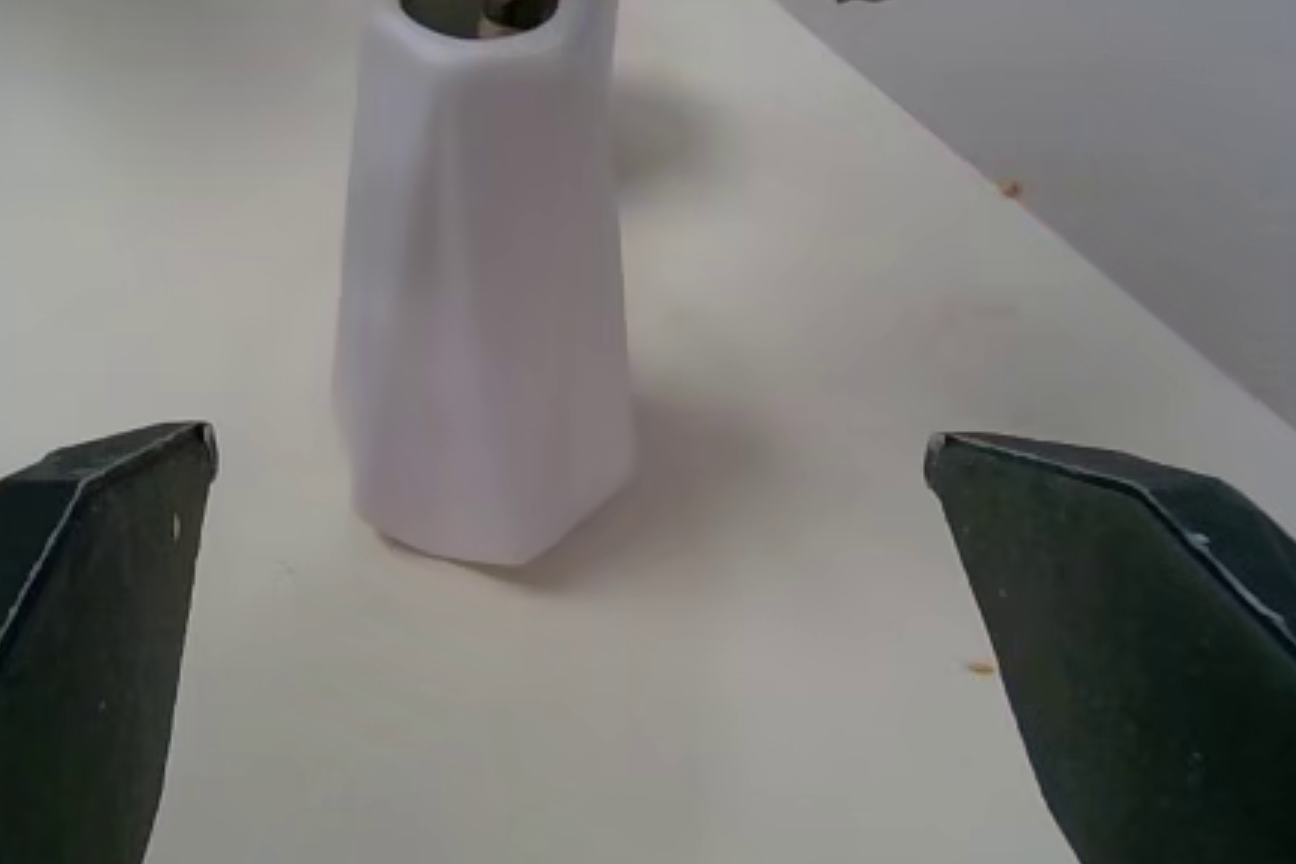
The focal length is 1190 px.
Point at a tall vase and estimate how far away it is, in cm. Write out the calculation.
Position in the image: (478, 331)
Edges: (346, 258), (619, 258)
Size in pixels = 619 - 346 = 273 px
Real size ≈ 6.0 cm
Depth = focal length × real size / size in pixels = 1190 × 6.0 / 273 = 26.2 cm
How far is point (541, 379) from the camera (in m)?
0.264
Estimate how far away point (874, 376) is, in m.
0.361
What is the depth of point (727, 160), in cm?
42.8
